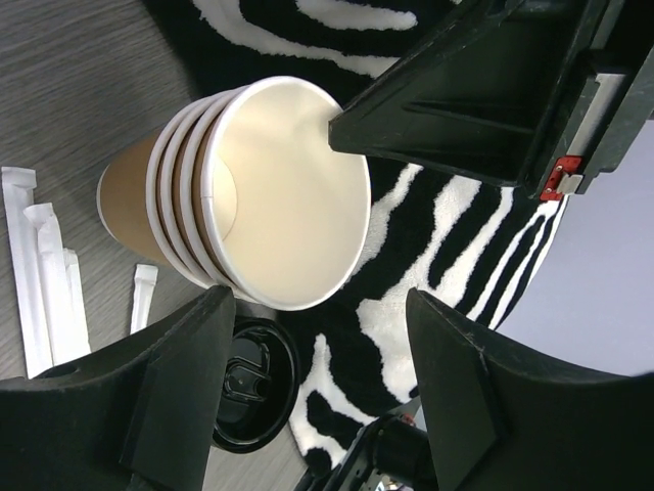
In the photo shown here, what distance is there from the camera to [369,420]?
393 mm

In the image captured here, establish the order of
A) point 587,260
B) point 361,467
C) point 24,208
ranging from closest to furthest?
point 24,208 → point 361,467 → point 587,260

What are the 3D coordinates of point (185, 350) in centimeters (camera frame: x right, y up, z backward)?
(-3.5, -2.5, -9.7)

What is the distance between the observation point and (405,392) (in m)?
0.356

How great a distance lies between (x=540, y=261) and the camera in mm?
404

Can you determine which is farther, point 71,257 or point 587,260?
point 587,260

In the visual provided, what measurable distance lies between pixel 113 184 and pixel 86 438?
0.600 feet

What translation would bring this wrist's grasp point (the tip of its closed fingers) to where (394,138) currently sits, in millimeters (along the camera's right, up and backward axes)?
(31, 64, -17)

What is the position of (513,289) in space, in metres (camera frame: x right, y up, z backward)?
(0.170, -0.039, -0.365)

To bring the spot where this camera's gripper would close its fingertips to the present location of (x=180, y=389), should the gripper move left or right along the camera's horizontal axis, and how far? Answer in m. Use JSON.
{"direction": "left", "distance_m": 0.032}

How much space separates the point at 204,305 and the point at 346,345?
0.226 metres

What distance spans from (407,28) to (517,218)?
0.558 feet

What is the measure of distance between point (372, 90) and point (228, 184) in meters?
0.090

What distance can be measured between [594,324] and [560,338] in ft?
0.214

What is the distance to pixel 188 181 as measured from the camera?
132mm

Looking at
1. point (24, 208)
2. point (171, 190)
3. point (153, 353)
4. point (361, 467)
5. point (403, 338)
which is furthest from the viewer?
point (361, 467)

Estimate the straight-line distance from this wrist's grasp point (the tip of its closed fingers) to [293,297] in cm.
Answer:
1.6

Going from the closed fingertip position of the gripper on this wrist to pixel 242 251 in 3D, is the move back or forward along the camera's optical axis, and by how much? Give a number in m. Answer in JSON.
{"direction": "forward", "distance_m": 0.047}

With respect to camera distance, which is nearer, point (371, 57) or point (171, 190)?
point (171, 190)

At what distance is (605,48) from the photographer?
0.392 ft

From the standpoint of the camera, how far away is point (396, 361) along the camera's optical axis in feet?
1.083

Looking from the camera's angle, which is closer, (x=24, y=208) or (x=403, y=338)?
(x=24, y=208)

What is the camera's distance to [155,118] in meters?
0.262

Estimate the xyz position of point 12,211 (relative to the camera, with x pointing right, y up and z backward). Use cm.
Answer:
(-16.5, 1.9, -20.7)

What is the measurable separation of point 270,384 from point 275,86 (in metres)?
0.231

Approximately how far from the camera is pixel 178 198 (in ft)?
0.456

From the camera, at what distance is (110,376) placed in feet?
0.215
